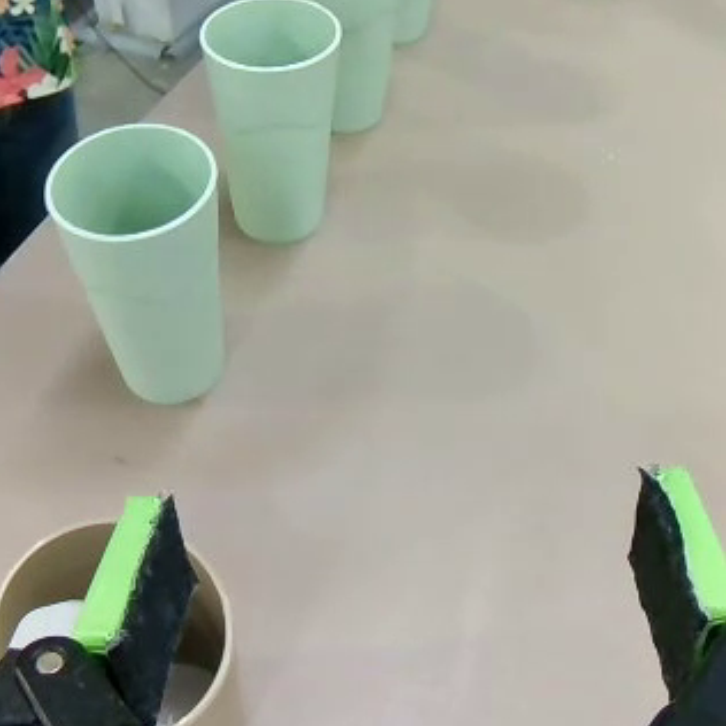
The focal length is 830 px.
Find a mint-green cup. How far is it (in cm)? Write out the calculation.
Position in the image: (132, 191)
Opposite edges: (74, 267), (219, 261)
Apparent size = sqrt((219 - 74)^2 + (267 - 261)^2) = 145 px
Real size: about 7.8 cm
Distance = focal length * real size / apparent size = 830 * 7.8 / 145 = 44.6 cm
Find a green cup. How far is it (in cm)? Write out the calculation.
Position in the image: (290, 99)
Opposite edges: (219, 119), (331, 119)
Apparent size = 331 - 219 = 112 px
Real size: about 7.3 cm
Distance = focal length * real size / apparent size = 830 * 7.3 / 112 = 54.1 cm
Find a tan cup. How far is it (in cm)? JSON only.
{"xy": [56, 573], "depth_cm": 28.5}
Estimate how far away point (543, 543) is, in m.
0.451
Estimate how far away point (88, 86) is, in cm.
229.9
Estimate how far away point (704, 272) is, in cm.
59.7
